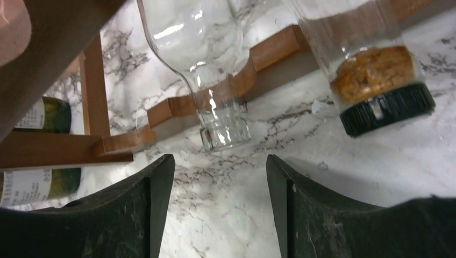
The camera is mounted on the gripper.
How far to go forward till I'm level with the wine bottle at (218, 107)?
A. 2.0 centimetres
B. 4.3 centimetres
A
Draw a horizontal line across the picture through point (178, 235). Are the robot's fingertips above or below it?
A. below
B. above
B
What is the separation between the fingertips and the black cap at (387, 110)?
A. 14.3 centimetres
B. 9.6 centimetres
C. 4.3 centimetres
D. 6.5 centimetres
B
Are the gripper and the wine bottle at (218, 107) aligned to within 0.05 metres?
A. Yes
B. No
A
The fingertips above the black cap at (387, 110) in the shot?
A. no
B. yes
A
